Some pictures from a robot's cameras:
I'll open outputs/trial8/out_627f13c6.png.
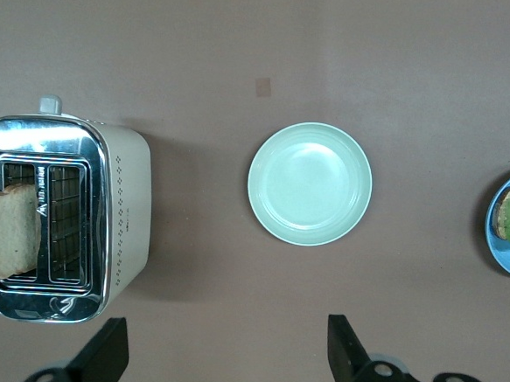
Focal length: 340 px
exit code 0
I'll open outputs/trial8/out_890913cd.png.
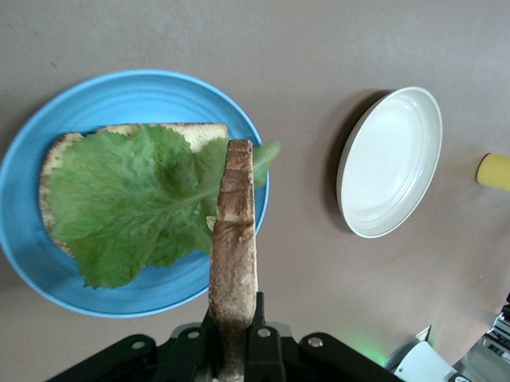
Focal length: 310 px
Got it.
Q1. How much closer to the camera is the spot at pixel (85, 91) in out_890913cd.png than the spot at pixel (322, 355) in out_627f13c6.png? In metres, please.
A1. 0.412

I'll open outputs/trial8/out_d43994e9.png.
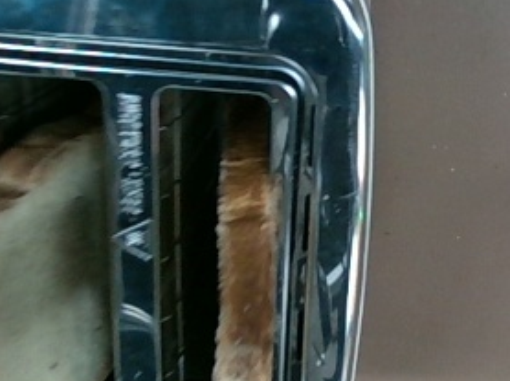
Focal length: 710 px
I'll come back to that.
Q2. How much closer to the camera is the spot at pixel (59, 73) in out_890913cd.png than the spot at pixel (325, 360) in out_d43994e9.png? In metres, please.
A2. 0.062

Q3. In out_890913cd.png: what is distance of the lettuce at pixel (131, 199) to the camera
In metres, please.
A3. 0.222

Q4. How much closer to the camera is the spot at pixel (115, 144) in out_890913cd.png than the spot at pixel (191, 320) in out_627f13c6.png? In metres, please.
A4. 0.382

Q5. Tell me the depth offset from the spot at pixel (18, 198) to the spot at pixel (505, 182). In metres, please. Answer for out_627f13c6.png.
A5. 0.164

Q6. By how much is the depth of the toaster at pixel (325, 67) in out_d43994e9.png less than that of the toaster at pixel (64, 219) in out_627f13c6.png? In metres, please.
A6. 0.189

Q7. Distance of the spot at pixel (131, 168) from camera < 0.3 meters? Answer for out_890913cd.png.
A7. Yes

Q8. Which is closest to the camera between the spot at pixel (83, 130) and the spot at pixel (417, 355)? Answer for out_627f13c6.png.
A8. spot at pixel (83, 130)

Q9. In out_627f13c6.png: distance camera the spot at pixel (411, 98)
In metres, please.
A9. 0.553

